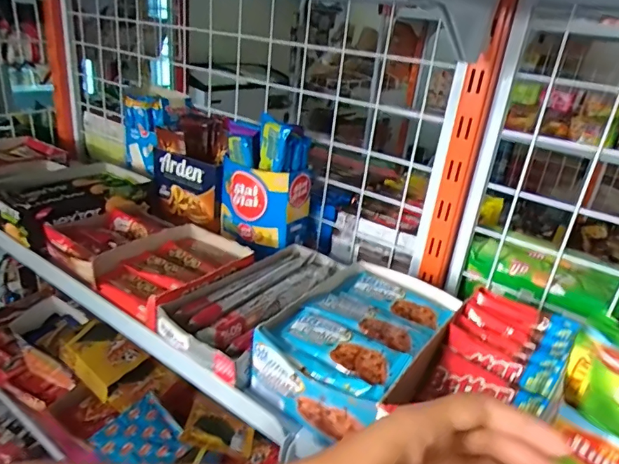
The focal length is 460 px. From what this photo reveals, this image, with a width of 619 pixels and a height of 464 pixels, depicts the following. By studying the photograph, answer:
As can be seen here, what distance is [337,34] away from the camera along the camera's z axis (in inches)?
83.14

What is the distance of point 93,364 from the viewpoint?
79.0cm

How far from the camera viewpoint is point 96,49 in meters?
0.968

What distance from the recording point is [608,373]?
193mm

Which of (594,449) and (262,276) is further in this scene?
(262,276)

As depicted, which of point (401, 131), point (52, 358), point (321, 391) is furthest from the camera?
point (401, 131)

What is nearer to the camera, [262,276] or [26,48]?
[262,276]

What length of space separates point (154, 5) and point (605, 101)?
157.2 cm

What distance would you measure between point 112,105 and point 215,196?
0.535 metres

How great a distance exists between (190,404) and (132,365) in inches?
5.35

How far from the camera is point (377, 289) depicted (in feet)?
1.724

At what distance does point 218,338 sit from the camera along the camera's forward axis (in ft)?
1.512

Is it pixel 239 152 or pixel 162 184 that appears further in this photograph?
pixel 162 184

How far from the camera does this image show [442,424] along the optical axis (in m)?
0.221

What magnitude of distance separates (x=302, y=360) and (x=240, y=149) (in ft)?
1.089

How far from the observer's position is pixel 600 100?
5.602 ft

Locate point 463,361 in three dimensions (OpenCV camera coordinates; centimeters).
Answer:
(14.3, 12.1, 42.7)

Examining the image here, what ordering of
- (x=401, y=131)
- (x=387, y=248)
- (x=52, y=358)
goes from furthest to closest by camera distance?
(x=401, y=131)
(x=52, y=358)
(x=387, y=248)

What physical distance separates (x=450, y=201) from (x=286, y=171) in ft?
0.709

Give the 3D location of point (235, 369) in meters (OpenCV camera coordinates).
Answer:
(-0.070, 0.131, 0.436)

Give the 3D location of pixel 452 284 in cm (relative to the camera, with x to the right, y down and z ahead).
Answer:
(18.5, 6.8, 59.5)

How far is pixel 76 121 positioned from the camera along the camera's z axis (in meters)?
1.018

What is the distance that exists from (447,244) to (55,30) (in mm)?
865
